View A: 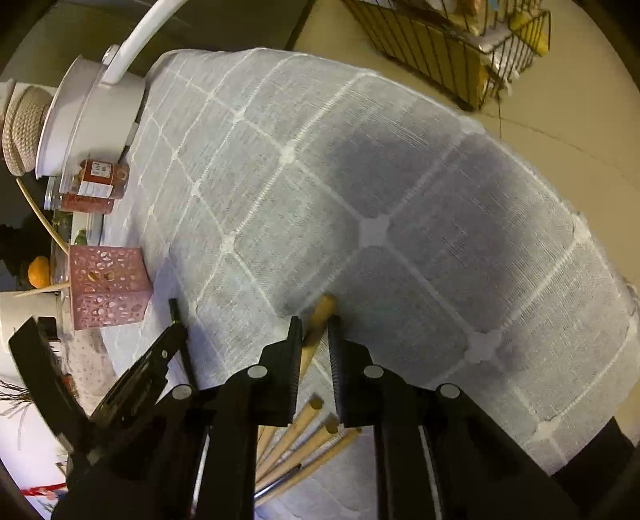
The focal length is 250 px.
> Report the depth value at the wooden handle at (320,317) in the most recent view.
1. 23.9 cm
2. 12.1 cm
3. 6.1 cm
2.
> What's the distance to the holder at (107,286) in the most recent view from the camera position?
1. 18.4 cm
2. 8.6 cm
1.
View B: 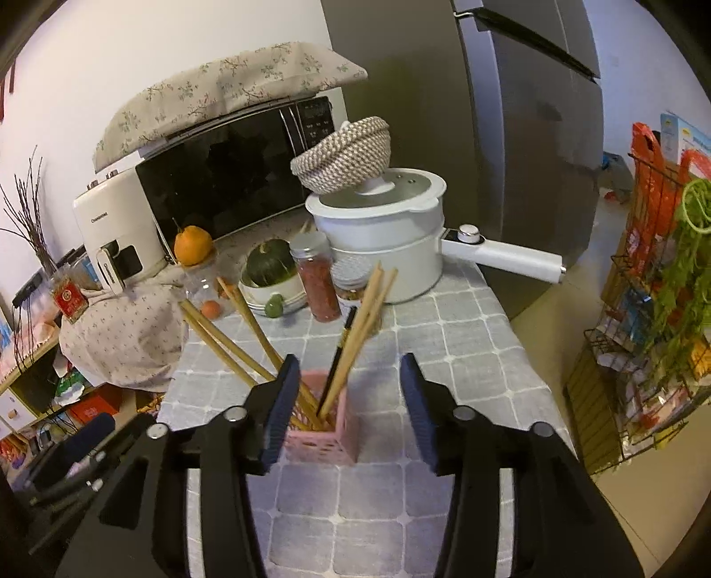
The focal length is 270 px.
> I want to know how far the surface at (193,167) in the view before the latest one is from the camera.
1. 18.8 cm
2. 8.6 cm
1.
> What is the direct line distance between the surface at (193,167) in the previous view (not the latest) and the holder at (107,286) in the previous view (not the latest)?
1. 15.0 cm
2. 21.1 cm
1.
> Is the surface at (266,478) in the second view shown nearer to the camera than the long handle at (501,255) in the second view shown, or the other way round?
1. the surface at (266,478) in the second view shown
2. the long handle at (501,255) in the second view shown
1.
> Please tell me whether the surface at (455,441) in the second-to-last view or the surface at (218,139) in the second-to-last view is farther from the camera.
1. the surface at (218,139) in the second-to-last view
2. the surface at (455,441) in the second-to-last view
1.
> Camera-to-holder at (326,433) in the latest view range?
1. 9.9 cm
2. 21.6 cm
2.
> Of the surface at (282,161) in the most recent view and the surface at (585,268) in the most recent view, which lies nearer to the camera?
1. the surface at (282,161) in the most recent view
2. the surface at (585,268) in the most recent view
1.
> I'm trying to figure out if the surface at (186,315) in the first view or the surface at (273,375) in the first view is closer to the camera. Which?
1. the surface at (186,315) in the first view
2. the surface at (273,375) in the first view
2.
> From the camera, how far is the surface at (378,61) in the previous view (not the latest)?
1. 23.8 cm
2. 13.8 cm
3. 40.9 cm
3.
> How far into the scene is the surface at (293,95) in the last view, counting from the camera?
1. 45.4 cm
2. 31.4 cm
1.
